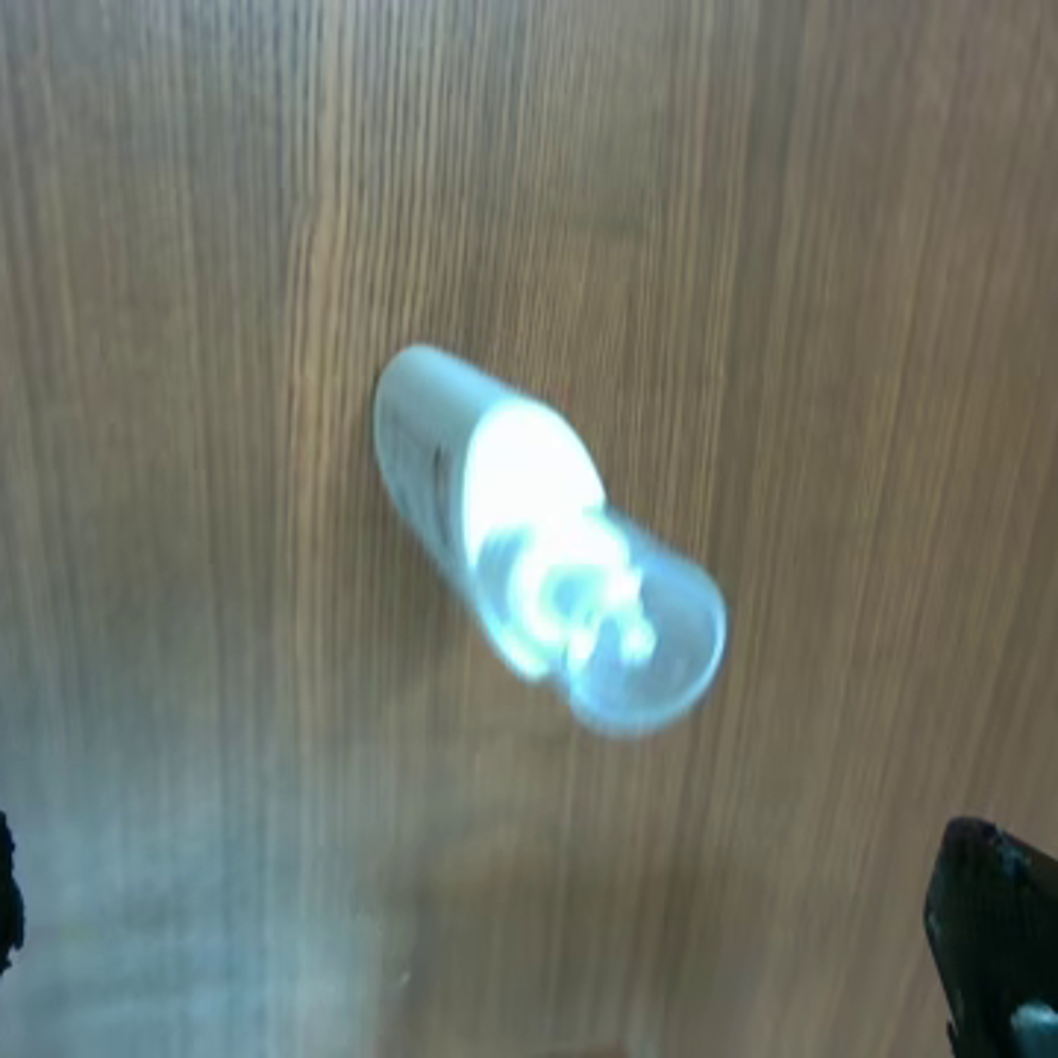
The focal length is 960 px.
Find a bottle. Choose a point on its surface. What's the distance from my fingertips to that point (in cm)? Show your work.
Where the fingertips would meet: pixel (467, 869), depth ≈ 9.5 cm
Bottle: pixel (598, 606), depth ≈ 16.4 cm
Forward = object depth - fingertip depth = 16.4 - 9.5 = 6.9 cm
Right of the fingertips ≈ 2.2 cm
Down from the fingertips ≈ -2.1 cm
Total distance = √(forward² + right² + down²) = √(6.9² + 2.2² + (-2.1)²) = 7.5 cm
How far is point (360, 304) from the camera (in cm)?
27.0
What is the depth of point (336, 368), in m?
0.27
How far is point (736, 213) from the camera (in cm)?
29.8
